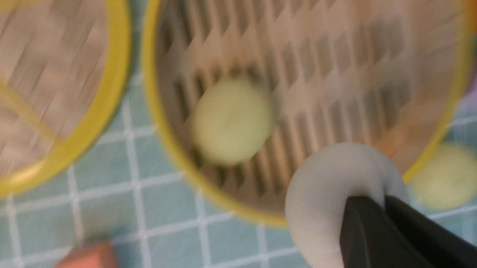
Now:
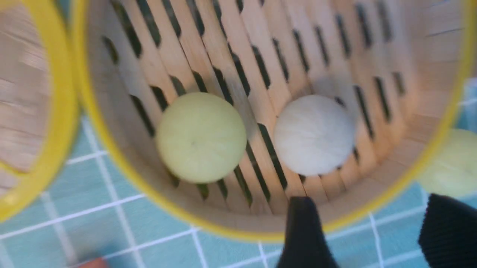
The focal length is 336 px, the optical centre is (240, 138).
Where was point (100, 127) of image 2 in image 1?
[147, 93]
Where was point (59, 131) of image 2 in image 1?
[99, 101]
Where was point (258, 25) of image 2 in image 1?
[291, 26]
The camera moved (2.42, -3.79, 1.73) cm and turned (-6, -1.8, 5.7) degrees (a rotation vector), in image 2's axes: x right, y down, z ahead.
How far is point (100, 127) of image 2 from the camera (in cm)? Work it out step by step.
Match in image 1: (147, 93)
Lens distortion: small
With the camera's turn undone = (147, 93) rotated by (6, 1.8, -5.7) degrees = (151, 66)
Shift in y = 66 - 127 = -61 px
Pixels from centre = 66 - 138 = -72 px
Depth = (focal length * move down - pixels from centre * move ahead) / shift = (336 * (-3.79) - (-72) * 1.73) / (-61) = (-1273.44 - (-124.56)) / (-61) = -1148.88 / (-61) = 18.8 cm
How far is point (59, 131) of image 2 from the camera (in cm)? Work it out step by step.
Match in image 1: (99, 101)
Lens distortion: small
With the camera's turn undone = (99, 101) rotated by (6, 1.8, -5.7) degrees = (105, 79)
Shift in y = 79 - 131 = -52 px
Pixels from centre = 79 - 138 = -59 px
Depth = (focal length * move down - pixels from centre * move ahead) / shift = (336 * (-3.79) - (-59) * 1.73) / (-52) = (-1273.44 - (-102.07)) / (-52) = -1171.37 / (-52) = 22.5 cm
